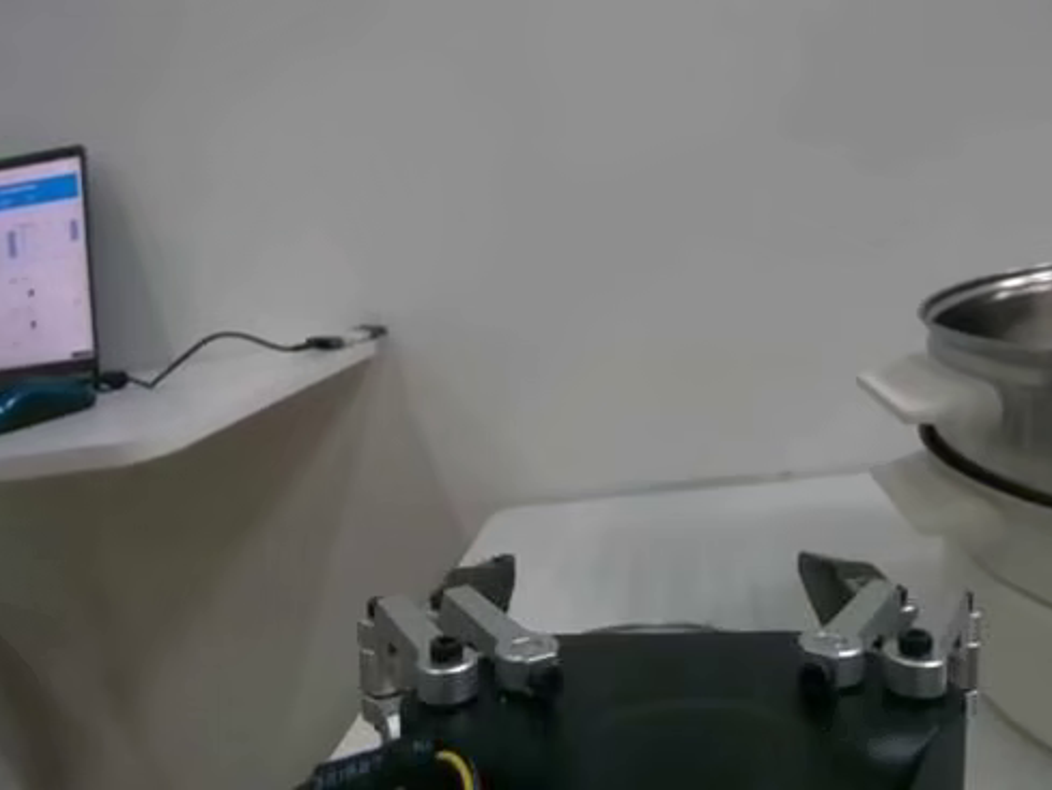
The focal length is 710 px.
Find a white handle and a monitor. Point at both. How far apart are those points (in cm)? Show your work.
White handle: pixel (928, 395), depth: about 34.6 cm
Monitor: pixel (9, 287), depth: about 75.8 cm
Gap in the image plane: about 82.3 cm
Depth gap = 75.8 - 34.6 = 41.2 cm
Total distance = sqrt(gap in the image plane^2 + depth gap^2) = sqrt(82.3^2 + 41.2^2) = 92.0 cm
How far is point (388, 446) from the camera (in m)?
0.81
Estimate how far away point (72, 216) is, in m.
0.75
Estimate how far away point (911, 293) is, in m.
0.69
